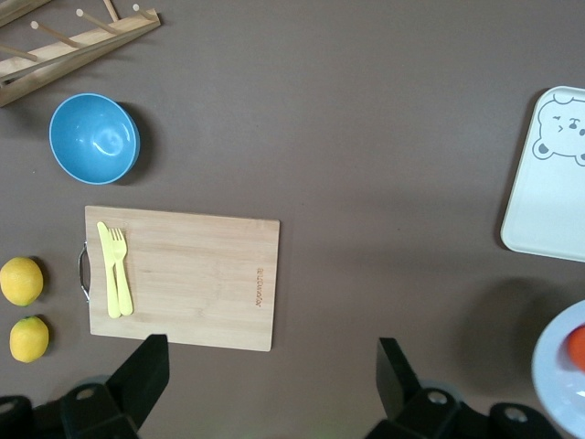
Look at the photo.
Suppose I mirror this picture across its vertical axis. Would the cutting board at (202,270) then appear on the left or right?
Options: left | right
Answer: right
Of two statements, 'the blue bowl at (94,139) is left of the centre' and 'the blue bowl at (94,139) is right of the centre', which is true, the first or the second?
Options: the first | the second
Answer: the first
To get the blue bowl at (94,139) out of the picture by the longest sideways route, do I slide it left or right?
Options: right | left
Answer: right
